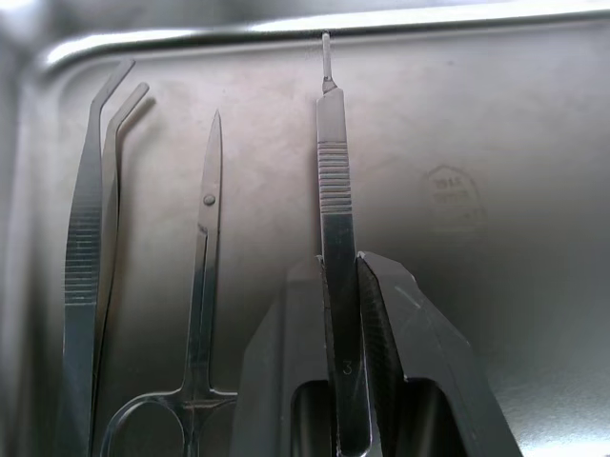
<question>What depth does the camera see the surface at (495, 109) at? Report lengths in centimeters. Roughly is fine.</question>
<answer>13 cm</answer>
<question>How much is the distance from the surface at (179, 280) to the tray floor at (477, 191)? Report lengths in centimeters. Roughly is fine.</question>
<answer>10 cm</answer>
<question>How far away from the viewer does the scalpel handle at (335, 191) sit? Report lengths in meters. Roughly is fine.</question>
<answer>0.12 m</answer>
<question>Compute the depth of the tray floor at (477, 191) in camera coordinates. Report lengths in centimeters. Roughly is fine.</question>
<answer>12 cm</answer>
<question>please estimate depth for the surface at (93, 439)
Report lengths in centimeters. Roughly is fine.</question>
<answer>9 cm</answer>
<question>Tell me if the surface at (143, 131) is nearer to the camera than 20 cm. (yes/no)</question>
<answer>Yes</answer>
